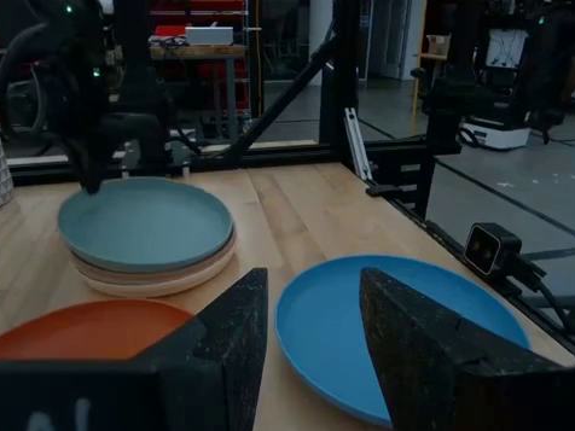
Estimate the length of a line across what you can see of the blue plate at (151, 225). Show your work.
True size ≈ 18.1 cm
Opposite edges: (58, 225), (232, 225)
Size in the image = 232 - 58 = 174 px
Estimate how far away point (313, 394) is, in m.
0.289
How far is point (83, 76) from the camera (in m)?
0.393
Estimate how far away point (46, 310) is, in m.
0.373
